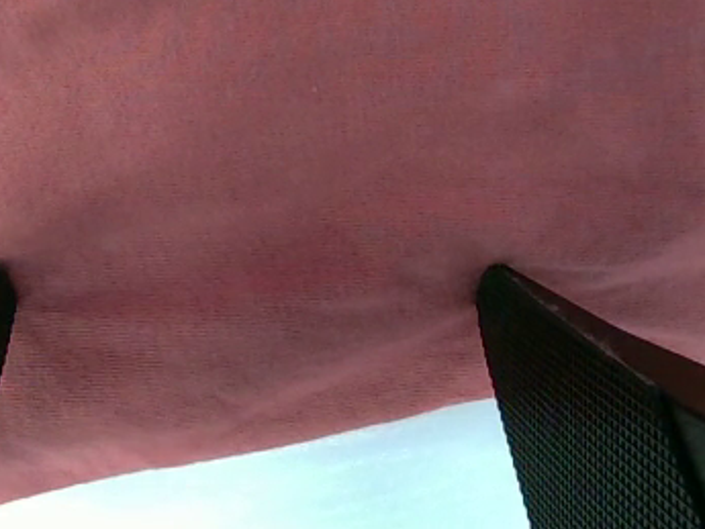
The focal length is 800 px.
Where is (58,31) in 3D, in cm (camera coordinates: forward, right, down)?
(11.9, -4.6, -3.6)

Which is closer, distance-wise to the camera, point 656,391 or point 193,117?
point 656,391

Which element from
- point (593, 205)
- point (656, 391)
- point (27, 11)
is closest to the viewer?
point (656, 391)

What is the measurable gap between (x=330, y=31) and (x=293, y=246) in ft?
0.13

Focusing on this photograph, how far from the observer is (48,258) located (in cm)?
14.0

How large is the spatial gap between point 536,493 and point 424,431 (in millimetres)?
44

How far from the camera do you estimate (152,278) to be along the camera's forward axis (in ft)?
0.47

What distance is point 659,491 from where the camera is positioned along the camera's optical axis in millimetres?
93

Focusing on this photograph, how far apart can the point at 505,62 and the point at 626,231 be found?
39mm

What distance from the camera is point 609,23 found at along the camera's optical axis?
126mm

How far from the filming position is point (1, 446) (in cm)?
16.4

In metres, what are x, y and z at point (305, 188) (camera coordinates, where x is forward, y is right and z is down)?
(0.135, -0.008, -0.013)

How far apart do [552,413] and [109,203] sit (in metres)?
0.08

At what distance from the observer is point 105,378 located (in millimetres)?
155

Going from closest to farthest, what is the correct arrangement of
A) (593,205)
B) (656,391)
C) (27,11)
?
(656,391) < (27,11) < (593,205)

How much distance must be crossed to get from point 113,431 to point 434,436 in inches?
2.62

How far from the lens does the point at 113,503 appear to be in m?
0.18

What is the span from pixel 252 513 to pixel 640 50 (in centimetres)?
12.4

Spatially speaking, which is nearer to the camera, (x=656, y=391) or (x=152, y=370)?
(x=656, y=391)

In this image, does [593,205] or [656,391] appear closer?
[656,391]

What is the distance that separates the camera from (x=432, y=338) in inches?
6.12

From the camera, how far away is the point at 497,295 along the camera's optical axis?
0.15 metres

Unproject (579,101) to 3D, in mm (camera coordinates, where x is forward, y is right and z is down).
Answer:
(132, 36, -27)
